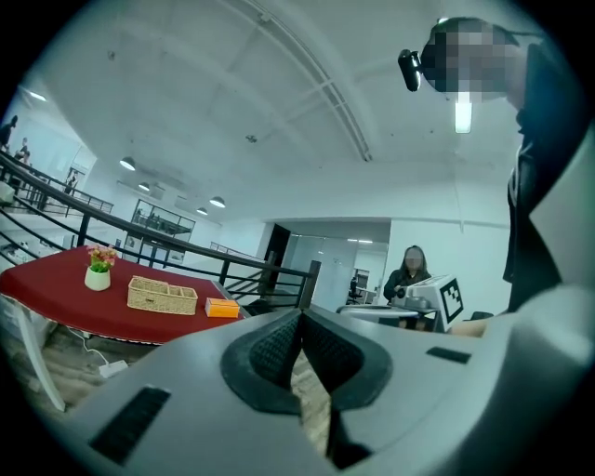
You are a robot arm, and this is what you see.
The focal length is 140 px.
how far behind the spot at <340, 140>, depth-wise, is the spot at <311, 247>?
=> 2.76m
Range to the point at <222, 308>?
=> 0.62m
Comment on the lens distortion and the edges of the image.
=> The image has strong fisheye distortion, with dark, rounded corners.
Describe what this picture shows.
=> A wide-angle view past dark gripper jaws shows a red-topped table with a flowerpot, a woven basket and an orange box, with a black railing and people in a bright indoor space behind it.
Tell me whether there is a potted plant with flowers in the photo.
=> Yes, there is a small potted plant with pink flowers.
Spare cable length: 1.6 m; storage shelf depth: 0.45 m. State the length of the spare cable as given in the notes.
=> The spare cable is 1.6 m long.
